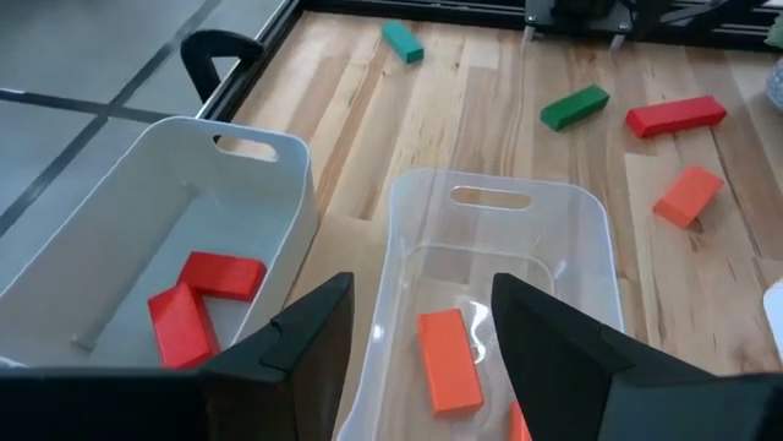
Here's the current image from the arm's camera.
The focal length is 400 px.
Looking through the camera, which side of the red block located at (697, 112) does the orange block located at (453, 375) not sit on, left or right?
[1] right
[2] left
1
If a fog effect that thickens with distance were added to this image, which of the orange block located at (453, 375) or the green block located at (580, 104) would look more washed out?
[1] the orange block
[2] the green block
2
Which way could the red block located at (697, 112) slide in the image and risk hitting the orange block located at (453, 375), right or left?
[1] left
[2] right
1
Splitting the photo down the middle, which half would be wrong to throw away if the green block located at (580, 104) is needed, left or right?
[1] right
[2] left
1
Suppose a depth sensor's output is colored so far things are bright and near things are dark. Which of the orange block located at (453, 375) or the green block located at (580, 104) shows up darker?
[1] the green block
[2] the orange block
2
From the camera's view, is it false that the green block located at (580, 104) is to the right of the gripper?
[1] no
[2] yes
1
